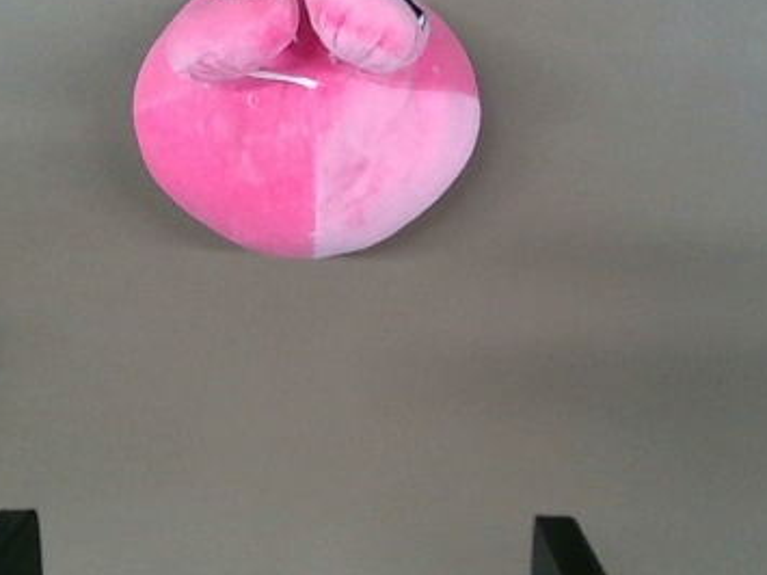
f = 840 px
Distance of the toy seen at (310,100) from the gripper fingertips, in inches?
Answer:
10.0 in
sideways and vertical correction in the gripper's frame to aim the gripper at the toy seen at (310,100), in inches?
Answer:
0.2 in to the left, then 3.7 in up
